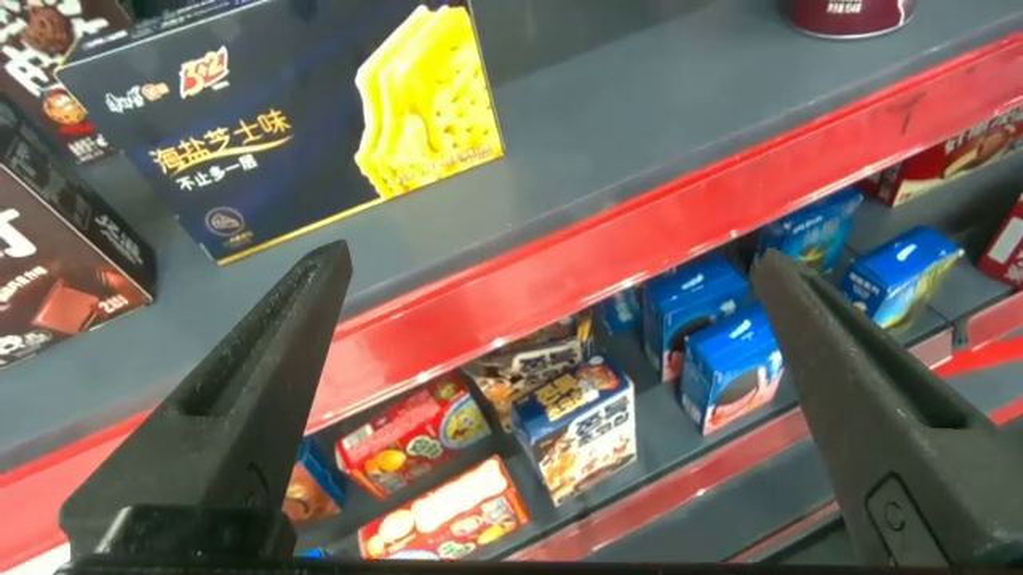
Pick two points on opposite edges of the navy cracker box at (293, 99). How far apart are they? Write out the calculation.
Real span ≈ 15.9 cm
Endpoints: (133, 162), (473, 30)
Apparent span = √((473 - 133)² + (162 - 30)²) = 365 px
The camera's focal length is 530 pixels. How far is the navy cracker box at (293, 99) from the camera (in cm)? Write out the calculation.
Distance = focal length · real span / apparent span = 530 · 15.9 / 365 = 23.1 cm
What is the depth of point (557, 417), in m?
0.46
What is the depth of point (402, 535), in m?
0.48
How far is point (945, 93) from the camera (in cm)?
28.3
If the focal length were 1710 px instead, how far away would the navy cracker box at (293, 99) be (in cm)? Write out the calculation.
Distance = focal length · real span / apparent span = 1710 · 15.9 / 365 = 74.5 cm
